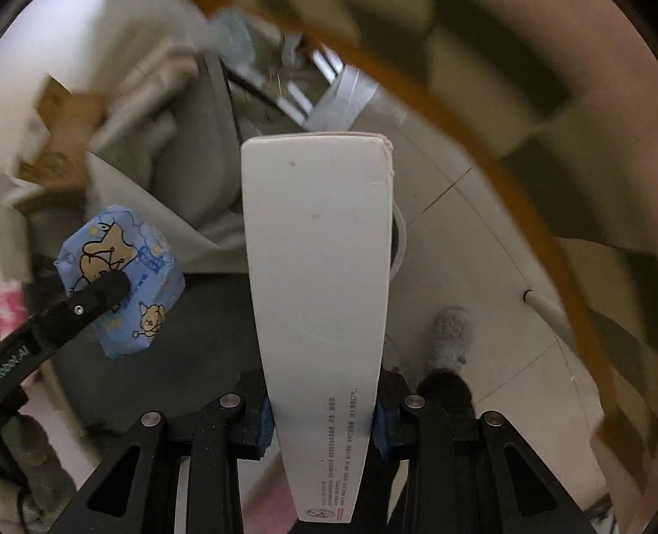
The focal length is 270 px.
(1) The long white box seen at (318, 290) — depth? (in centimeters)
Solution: 6.8
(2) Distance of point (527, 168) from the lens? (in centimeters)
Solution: 15.1
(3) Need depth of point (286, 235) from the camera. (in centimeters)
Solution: 6.4
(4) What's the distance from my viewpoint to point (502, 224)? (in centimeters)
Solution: 62.8
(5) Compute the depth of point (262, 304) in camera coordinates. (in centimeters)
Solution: 6.9
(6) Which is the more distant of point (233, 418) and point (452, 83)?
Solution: point (452, 83)
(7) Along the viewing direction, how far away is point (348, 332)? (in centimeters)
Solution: 7.1
